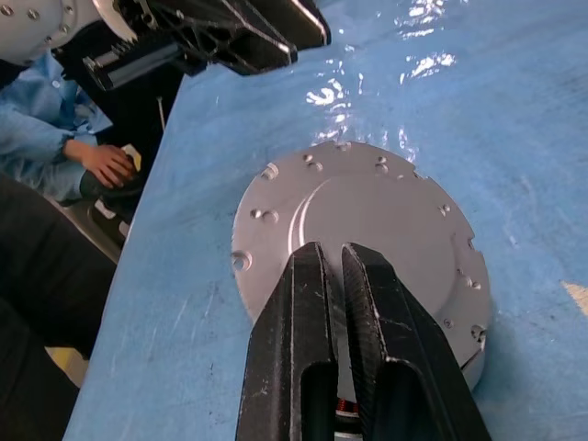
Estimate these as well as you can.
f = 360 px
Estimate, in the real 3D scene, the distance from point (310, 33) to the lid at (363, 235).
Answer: roughly 6.5 centimetres
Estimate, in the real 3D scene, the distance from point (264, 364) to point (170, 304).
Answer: roughly 18.4 centimetres
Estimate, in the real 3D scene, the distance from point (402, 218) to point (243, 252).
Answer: roughly 5.3 centimetres
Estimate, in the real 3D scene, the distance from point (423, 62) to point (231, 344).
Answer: roughly 28.5 centimetres
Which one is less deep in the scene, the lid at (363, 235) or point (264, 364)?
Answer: point (264, 364)
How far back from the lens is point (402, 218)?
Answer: roughly 11.8 centimetres
